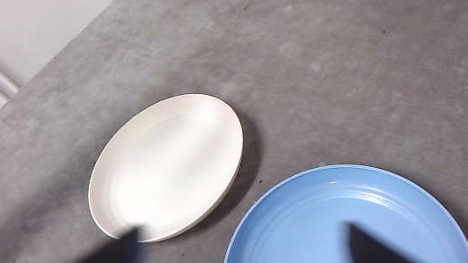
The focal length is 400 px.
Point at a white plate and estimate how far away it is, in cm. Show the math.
Position in the image: (166, 169)
Opposite edges: (104, 231), (229, 106)
Span in the image = √((229 − 104)² + (231 − 106)²) = 177 px
Physical span ≈ 19.7 cm
Distance = focal length × physical span ÷ span in the image = 400 × 19.7 ÷ 177 = 44.5 cm
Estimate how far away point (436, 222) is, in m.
0.317
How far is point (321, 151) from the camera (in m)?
0.418
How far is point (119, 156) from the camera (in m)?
0.507
